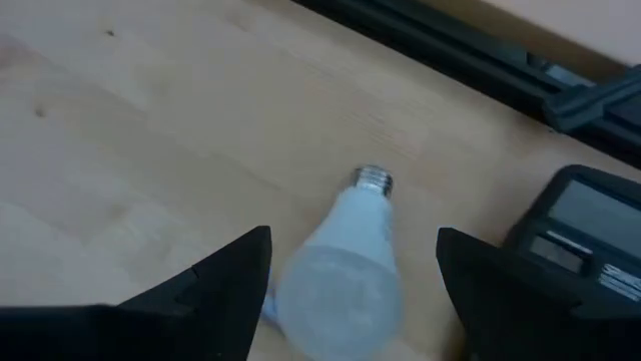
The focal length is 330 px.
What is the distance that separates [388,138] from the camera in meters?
0.230

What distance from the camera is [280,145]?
0.224 meters

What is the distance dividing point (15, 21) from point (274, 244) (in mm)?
254

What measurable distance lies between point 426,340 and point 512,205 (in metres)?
0.108

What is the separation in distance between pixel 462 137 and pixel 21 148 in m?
0.300

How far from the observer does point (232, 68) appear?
238mm

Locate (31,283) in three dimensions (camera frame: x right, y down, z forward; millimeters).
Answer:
(-173, 60, 191)

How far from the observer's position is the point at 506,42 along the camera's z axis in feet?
0.827

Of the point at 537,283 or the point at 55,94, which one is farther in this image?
the point at 55,94

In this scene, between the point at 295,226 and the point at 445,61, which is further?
the point at 445,61

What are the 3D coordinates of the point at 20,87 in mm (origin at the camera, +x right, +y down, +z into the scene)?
(-211, -66, 225)

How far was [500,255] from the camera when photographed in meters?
0.081

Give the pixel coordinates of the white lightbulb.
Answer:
(346, 263)

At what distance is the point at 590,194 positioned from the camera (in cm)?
18.5

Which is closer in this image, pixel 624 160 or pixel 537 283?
pixel 537 283

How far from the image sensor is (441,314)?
7.84 inches

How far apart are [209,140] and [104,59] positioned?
10.3 centimetres

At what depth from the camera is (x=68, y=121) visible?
0.722 ft
